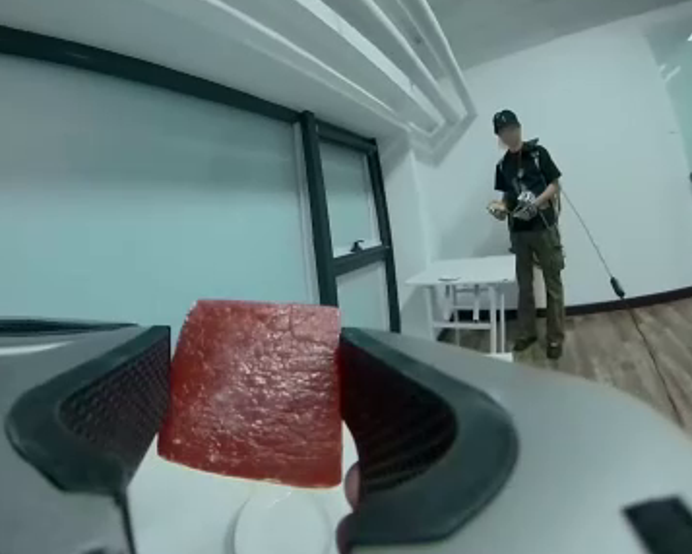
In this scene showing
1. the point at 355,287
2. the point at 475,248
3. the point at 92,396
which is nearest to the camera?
the point at 92,396

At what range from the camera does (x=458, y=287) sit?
238.2 centimetres

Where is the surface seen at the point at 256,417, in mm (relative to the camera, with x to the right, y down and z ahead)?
(-28, 50, 99)

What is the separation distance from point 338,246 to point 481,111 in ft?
7.044

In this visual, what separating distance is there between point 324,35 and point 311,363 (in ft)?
4.840

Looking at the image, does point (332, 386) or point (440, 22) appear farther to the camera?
point (440, 22)

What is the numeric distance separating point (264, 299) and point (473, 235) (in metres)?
2.370

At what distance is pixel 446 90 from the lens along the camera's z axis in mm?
2739

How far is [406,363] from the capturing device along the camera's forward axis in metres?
0.088

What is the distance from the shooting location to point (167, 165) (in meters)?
0.860

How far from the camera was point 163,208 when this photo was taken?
869 millimetres

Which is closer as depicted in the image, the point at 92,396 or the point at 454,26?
the point at 92,396

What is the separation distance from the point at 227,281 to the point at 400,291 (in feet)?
5.204

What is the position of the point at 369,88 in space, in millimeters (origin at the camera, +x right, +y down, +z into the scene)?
(221, -1208, 1713)

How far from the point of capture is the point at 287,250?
1.453m

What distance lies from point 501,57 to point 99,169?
3.461 metres

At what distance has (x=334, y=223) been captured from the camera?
183.5 centimetres

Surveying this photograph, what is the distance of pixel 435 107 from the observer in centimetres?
228.7

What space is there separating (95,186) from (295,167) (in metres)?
1.036

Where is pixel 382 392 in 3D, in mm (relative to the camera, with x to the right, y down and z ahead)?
(11, 34, 91)

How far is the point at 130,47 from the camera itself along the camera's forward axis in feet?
1.839

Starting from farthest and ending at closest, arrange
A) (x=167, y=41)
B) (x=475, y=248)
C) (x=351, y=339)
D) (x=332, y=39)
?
(x=475, y=248), (x=332, y=39), (x=167, y=41), (x=351, y=339)

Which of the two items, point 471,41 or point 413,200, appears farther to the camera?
point 471,41
